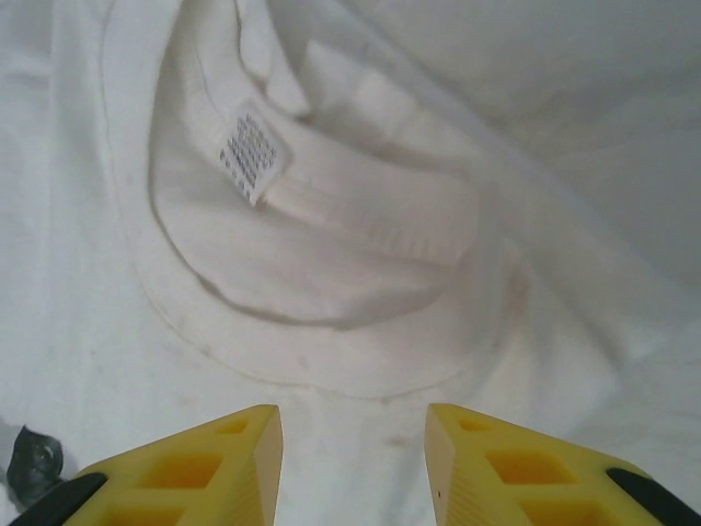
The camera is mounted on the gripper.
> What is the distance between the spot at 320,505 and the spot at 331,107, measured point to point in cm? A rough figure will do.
16 centimetres.
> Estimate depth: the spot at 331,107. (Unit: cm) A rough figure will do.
16 centimetres.
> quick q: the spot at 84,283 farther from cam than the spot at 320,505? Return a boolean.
True
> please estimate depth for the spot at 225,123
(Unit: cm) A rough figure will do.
16 centimetres.
